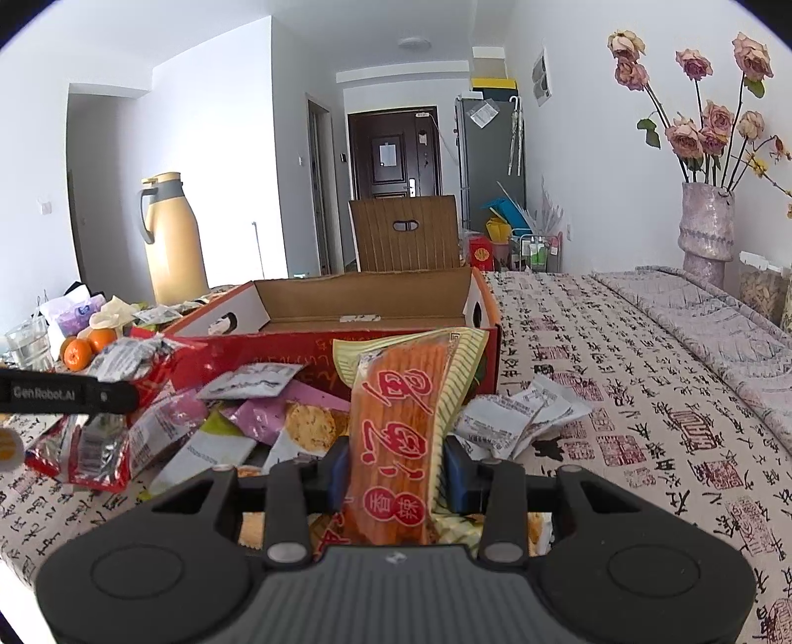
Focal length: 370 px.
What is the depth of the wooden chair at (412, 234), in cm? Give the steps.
Actual size ≈ 37.2 cm
Edges: (355, 237), (458, 232)
Apparent size = √((458 - 355)² + (237 - 232)²) = 103 px
Distance from the camera = focal length · actual size / apparent size = 370 · 37.2 / 103 = 133.6 cm
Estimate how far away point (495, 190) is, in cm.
279.2
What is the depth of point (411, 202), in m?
1.263
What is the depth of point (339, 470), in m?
0.106
